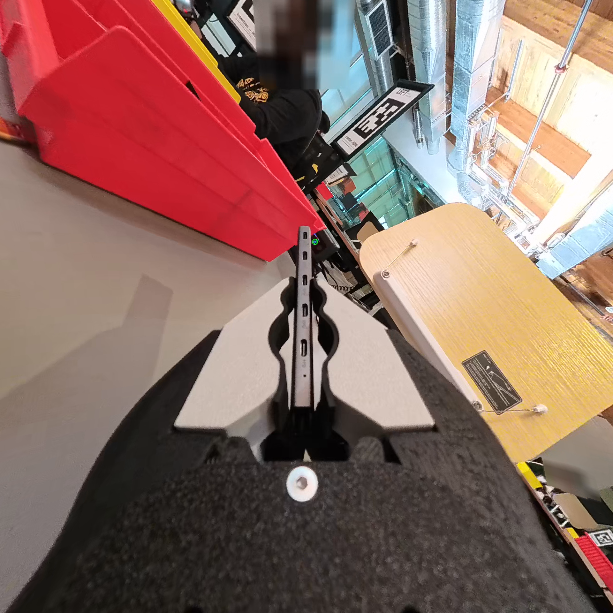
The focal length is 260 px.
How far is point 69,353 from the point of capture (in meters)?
0.121

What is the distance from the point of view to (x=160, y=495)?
4.8 cm

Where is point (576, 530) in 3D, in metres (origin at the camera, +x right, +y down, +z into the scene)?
(3.255, 2.701, 3.098)

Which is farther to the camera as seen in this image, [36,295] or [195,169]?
[195,169]

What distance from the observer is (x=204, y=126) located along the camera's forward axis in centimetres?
18.5

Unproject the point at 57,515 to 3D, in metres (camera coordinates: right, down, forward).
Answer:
(-0.088, 0.073, 0.090)

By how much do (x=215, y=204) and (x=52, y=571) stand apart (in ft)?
0.859

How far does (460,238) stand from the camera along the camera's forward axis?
40.3 centimetres

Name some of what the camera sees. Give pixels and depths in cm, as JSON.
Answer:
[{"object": "slim grey hub", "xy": [304, 318], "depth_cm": 12.1}, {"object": "red bins", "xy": [149, 132], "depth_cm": 17.6}, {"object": "wooden board", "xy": [481, 315], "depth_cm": 35.6}]

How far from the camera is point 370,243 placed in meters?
0.401

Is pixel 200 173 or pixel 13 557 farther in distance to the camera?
pixel 200 173

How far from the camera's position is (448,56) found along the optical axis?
12.570 ft

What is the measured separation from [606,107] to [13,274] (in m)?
4.512

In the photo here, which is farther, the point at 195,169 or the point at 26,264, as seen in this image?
the point at 195,169

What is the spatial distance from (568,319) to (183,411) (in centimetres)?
48.7

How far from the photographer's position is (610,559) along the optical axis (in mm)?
3195

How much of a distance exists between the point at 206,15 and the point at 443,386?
13.550 feet

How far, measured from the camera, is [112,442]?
6.0cm
